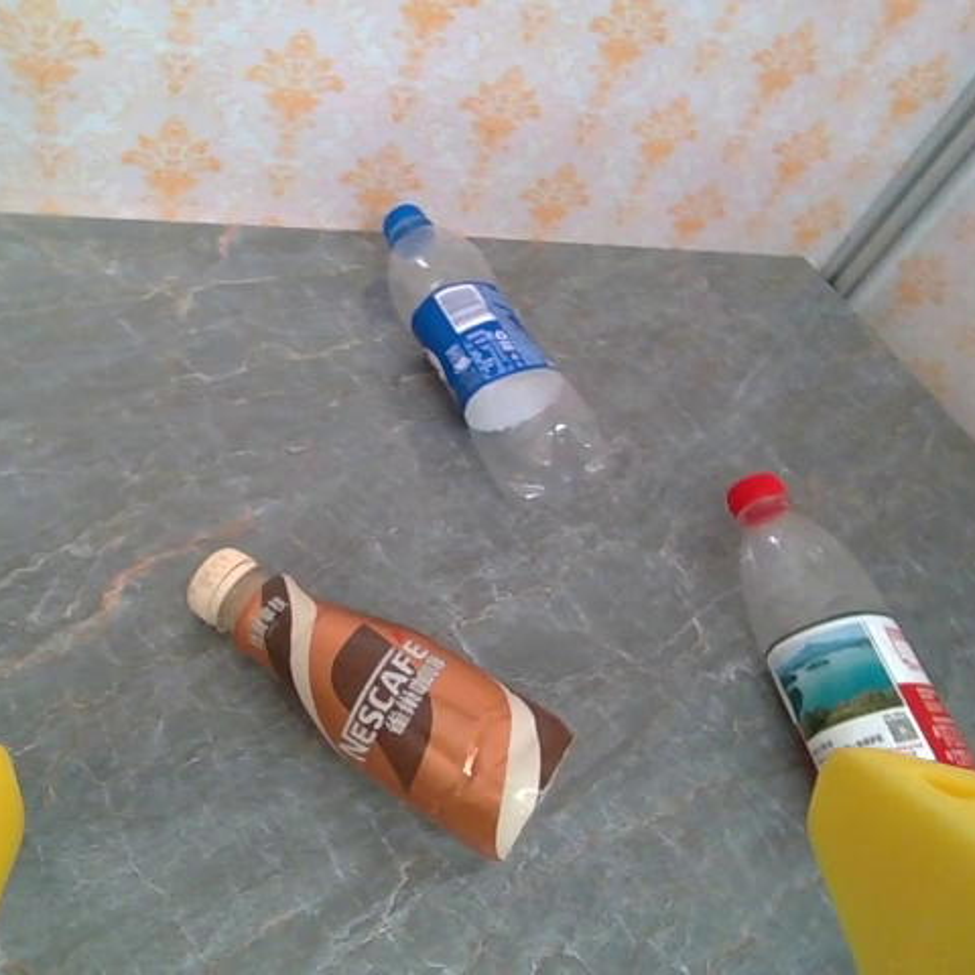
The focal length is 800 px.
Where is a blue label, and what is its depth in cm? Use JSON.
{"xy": [470, 330], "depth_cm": 45.0}
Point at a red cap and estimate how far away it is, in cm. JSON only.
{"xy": [764, 486], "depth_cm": 44.8}
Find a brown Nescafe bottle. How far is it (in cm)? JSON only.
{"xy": [462, 746], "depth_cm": 28.4}
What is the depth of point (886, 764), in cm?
8.3
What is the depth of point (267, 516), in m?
0.39
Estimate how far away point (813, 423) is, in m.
0.58
